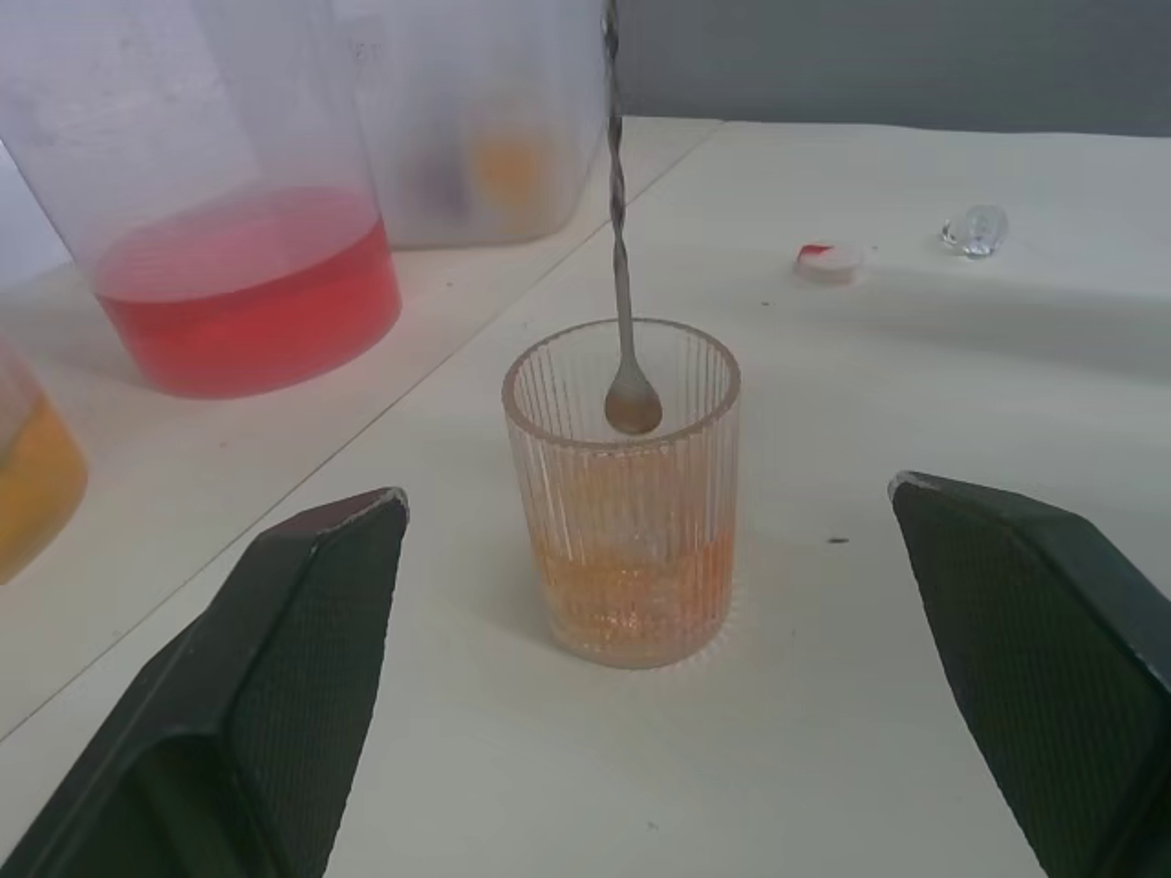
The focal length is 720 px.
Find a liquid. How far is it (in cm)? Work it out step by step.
Location: (242, 297)
Edges: (120, 332), (389, 255)
Size in the image = sqrt((389 - 120)^2 + (332 - 255)^2) = 280 px
Real size ≈ 14.9 cm
Distance = focal length * real size / size in the image = 720 * 14.9 / 280 = 38.3 cm
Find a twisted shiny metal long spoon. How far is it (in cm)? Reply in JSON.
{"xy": [632, 401], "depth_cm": 23.8}
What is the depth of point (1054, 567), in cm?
6.9
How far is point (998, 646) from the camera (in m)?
0.077
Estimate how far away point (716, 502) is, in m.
0.210
